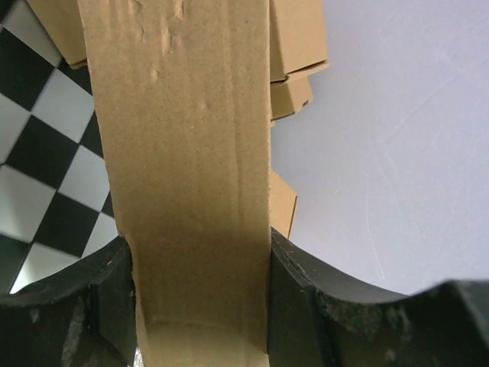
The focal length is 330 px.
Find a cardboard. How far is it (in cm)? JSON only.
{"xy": [180, 74], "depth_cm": 9.3}
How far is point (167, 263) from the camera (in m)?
0.112
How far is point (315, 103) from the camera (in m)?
0.435
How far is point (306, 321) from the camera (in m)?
0.078
